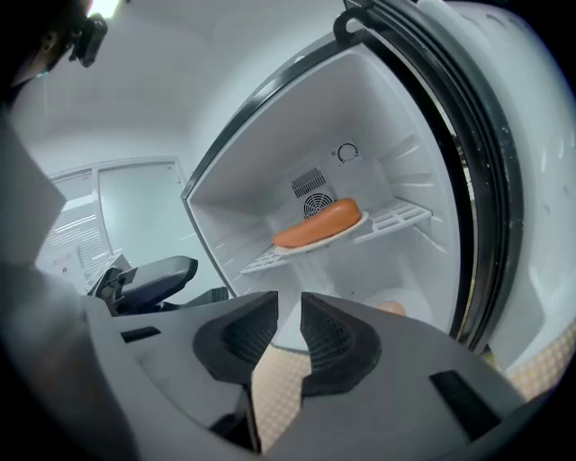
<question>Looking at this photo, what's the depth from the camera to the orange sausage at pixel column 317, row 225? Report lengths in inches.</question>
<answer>7.7 in</answer>
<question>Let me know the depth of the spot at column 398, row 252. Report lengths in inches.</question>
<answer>11.3 in</answer>
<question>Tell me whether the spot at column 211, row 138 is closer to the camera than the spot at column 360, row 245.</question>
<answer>no</answer>
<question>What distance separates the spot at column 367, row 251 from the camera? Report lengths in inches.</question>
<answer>12.8 in</answer>
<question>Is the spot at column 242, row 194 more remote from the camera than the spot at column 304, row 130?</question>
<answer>yes</answer>
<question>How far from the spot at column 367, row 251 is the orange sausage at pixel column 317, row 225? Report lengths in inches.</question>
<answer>8.6 in</answer>
